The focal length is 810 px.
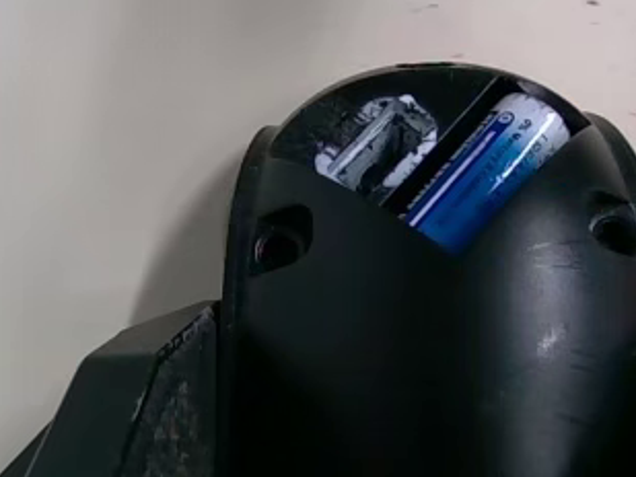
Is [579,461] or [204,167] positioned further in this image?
[204,167]

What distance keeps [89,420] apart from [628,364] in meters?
0.056

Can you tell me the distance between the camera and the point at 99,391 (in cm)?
6.8

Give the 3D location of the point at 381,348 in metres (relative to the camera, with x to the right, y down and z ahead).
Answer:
(0.007, 0.012, 0.088)

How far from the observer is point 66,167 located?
0.441 feet

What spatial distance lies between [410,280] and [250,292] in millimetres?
19

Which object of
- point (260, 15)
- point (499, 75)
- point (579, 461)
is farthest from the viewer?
point (260, 15)

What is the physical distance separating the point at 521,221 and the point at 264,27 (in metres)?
0.071

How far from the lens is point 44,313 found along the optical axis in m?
0.124

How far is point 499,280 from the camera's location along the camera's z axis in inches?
3.53

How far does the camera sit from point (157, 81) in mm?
142

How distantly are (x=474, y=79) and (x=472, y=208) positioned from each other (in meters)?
0.022

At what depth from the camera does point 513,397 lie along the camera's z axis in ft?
0.272

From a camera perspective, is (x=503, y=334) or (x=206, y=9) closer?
(x=503, y=334)

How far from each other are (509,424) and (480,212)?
0.085ft

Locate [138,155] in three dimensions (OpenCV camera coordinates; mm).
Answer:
(-29, -14, 135)

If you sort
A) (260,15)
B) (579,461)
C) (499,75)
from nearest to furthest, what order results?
(579,461) < (499,75) < (260,15)

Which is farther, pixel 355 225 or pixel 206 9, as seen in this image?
pixel 206 9

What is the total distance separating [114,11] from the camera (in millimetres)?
149

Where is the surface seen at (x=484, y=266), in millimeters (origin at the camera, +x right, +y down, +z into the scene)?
(19, 3, 91)

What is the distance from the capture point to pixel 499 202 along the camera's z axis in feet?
0.316

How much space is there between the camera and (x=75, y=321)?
0.123 metres

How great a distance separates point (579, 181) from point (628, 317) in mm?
19
